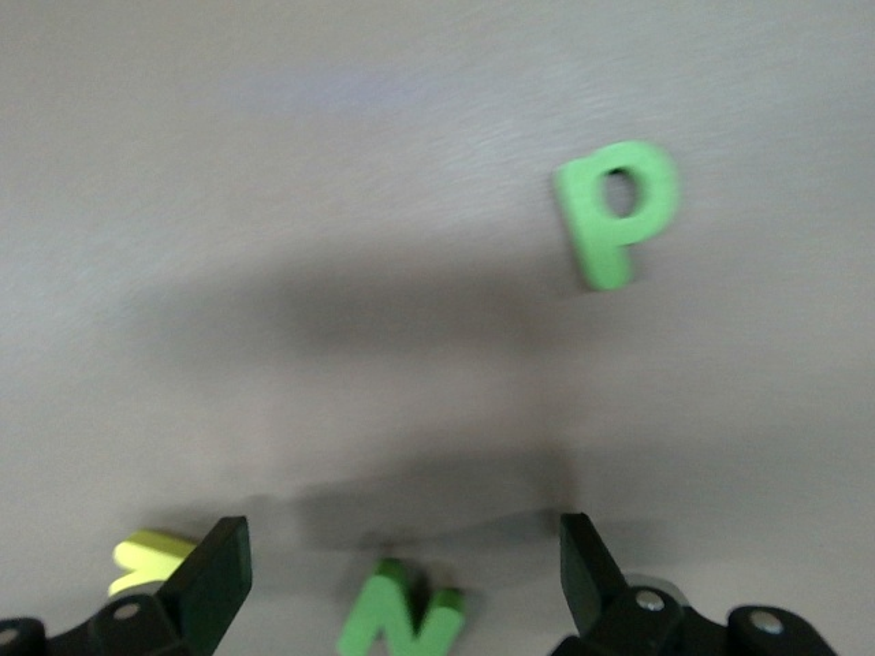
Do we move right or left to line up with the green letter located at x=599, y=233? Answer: right
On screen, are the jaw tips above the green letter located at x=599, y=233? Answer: no
